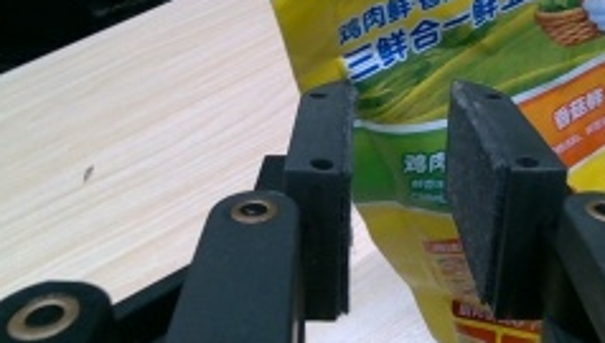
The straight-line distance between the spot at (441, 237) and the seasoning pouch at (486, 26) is 6.1 cm.
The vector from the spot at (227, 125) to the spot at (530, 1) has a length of 27.9 cm.
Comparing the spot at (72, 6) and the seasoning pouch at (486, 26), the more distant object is the spot at (72, 6).
